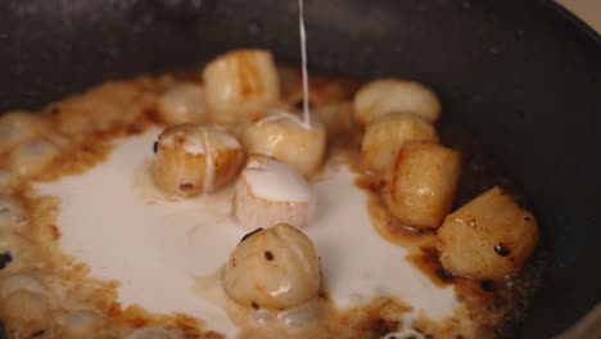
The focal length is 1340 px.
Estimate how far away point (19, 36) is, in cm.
56.5
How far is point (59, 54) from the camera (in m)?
0.58
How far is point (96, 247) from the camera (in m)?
0.50
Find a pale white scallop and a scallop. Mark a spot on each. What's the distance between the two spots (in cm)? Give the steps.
Pale white scallop: pixel (271, 195), depth: about 49.4 cm
Scallop: pixel (487, 236), depth: about 47.8 cm
Difference across the image: about 7.9 cm
Depth difference = 49.4 - 47.8 = 1.6 cm
Distance = sqrt(difference across the image^2 + depth difference^2) = sqrt(7.9^2 + 1.6^2) = 8.1 cm
